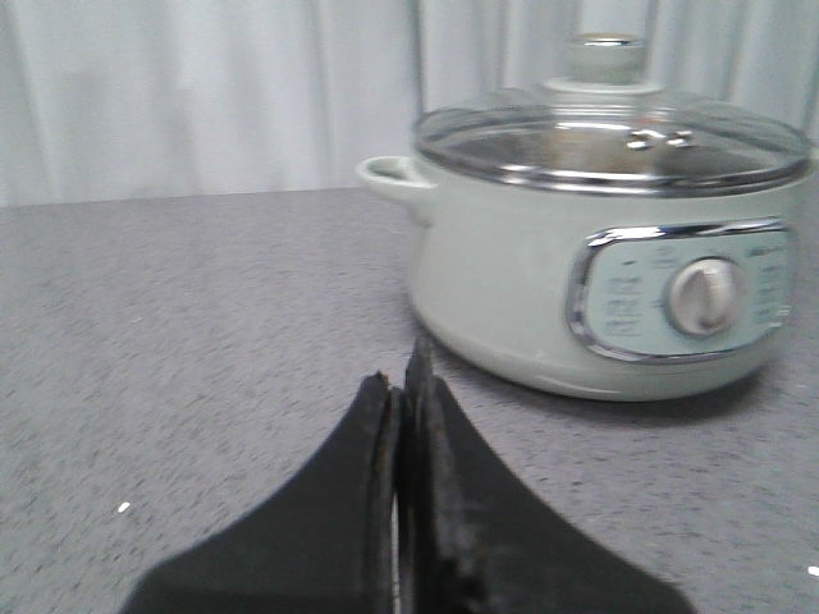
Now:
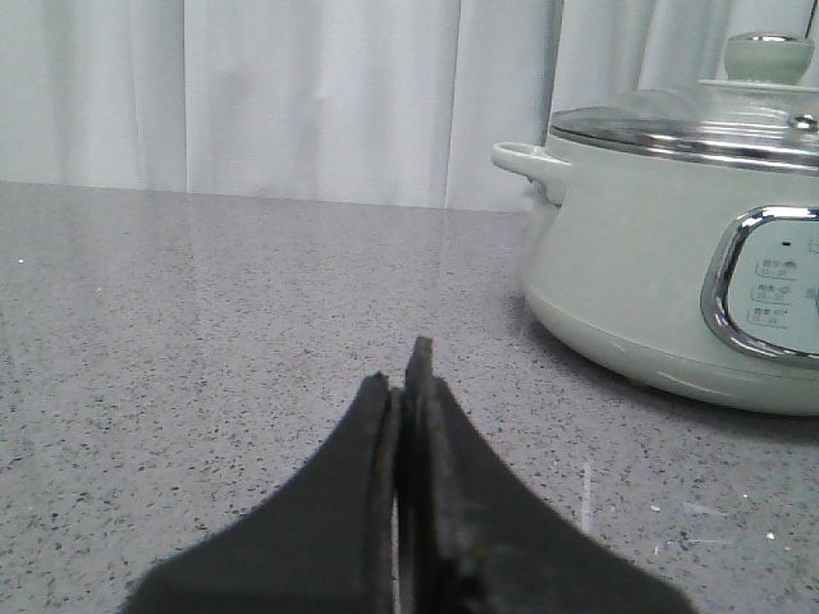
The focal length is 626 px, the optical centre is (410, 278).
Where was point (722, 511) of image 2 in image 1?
[595, 513]
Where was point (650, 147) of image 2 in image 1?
[504, 176]
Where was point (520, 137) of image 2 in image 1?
[397, 112]
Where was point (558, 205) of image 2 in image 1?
[427, 226]
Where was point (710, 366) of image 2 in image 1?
[579, 370]
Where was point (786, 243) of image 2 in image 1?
[630, 262]
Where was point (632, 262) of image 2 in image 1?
[501, 283]
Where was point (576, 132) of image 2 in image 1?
[435, 155]
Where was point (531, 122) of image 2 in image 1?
[408, 91]
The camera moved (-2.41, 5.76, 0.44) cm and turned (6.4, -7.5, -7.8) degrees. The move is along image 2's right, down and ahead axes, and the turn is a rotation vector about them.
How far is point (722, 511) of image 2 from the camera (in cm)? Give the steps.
Same point in image 1: (595, 513)
Lens distortion: small
Without the rotation = (595, 513) rotated by (-6.4, 7.5, 7.8) degrees = (658, 642)
Disparity in y = 642 - 511 = 131 px
Pixels from centre = 642 - 278 = 364 px
Depth = (focal length × move down - pixels from centre × move ahead) / disparity = (626 × 5.76 - 364 × 0.44) / 131 = (3605.76 - 160.16) / 131 = 3445.6 / 131 = 26.3 cm
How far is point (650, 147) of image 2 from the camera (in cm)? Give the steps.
Same point in image 1: (504, 176)
Lens distortion: small
Without the rotation = (504, 176) rotated by (-6.4, 7.5, 7.8) degrees = (597, 264)
Disparity in y = 264 - 147 = 117 px
Pixels from centre = 264 - 278 = -14 px
Depth = (focal length × move down - pixels from centre × move ahead) / disparity = (626 × 5.76 - (-14) × 0.44) / 117 = (3605.76 - (-6.16)) / 117 = 3611.92 / 117 = 30.9 cm
